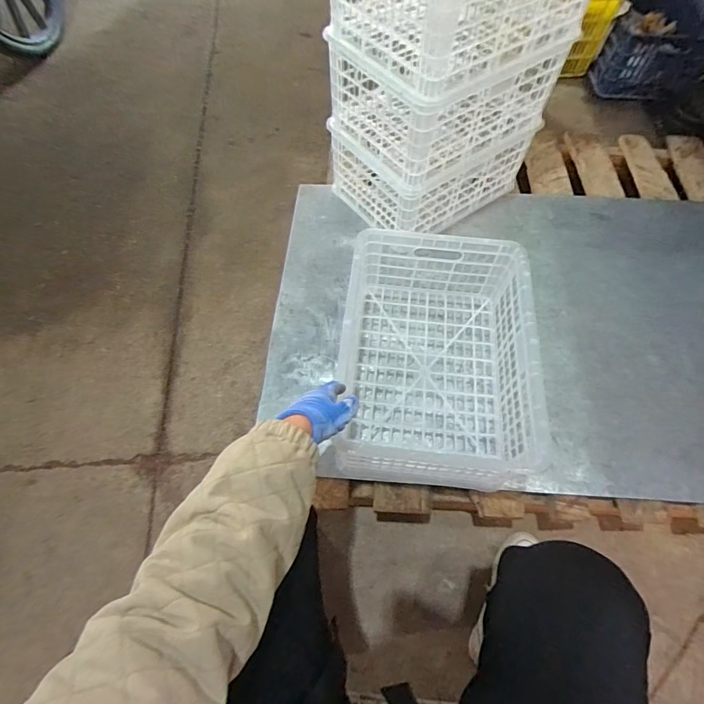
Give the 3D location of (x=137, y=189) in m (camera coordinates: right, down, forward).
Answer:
(-0.632, -0.480, 1.207)

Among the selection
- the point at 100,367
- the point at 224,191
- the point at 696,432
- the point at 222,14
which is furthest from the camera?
the point at 222,14

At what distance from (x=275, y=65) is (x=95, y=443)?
1.406 m

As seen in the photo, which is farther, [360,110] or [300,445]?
[360,110]

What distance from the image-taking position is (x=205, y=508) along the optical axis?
357 mm

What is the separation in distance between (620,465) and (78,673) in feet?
2.693

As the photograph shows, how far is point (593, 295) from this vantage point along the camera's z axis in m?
0.911

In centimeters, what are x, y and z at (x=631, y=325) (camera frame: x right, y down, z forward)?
(60.5, -5.8, 88.4)

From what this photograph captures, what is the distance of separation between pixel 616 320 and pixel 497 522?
0.504 metres

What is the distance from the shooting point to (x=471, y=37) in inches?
24.26

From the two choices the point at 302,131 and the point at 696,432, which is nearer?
the point at 696,432

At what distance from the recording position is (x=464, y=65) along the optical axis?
2.120 ft

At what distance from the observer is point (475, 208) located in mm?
1030

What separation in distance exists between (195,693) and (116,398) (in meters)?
0.812

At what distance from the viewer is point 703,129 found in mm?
1324

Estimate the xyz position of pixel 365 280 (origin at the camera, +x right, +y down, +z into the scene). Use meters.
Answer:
(0.029, -0.151, 0.864)

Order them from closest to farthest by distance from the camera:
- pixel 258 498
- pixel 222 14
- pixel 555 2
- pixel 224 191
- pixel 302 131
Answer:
pixel 258 498, pixel 555 2, pixel 224 191, pixel 302 131, pixel 222 14

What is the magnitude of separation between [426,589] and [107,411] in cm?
77.9

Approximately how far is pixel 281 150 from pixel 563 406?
106.1 cm

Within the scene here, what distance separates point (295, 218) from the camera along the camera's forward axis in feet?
3.356

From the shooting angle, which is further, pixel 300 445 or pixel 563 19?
pixel 563 19

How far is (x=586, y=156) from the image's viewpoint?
1153 millimetres

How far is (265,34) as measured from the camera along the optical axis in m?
1.506
